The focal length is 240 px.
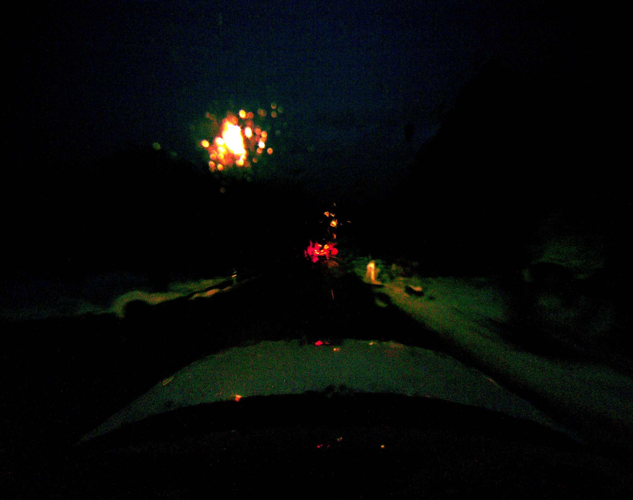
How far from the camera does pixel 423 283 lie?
9599 mm

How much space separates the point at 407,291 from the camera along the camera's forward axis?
25.9ft

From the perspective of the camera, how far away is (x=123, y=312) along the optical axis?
310 inches

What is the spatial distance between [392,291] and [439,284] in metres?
2.23

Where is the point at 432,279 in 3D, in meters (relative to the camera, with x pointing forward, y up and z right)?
(10.67, -1.37, 5.03)

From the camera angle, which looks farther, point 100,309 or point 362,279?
point 362,279

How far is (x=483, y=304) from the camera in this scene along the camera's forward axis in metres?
5.74

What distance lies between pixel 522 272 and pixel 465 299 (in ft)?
10.4

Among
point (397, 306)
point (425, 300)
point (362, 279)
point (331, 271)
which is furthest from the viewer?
point (331, 271)

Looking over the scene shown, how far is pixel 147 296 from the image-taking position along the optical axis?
401 inches

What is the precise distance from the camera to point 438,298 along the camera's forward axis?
22.3ft

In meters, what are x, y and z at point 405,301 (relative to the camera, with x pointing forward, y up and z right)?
(6.86, -1.51, 2.43)

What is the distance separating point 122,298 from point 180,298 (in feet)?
6.50

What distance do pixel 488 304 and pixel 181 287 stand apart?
1315 centimetres

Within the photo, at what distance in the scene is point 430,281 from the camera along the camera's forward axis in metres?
10.6

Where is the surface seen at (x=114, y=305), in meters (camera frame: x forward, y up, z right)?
(8.58, -2.02, -7.48)

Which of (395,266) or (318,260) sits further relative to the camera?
(318,260)

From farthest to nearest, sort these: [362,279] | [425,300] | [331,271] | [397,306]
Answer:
1. [331,271]
2. [362,279]
3. [425,300]
4. [397,306]

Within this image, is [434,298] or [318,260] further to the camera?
[318,260]

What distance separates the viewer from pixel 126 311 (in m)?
7.93

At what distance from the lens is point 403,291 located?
8.23 meters

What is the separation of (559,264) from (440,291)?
446 centimetres

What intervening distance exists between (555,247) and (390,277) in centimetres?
1030
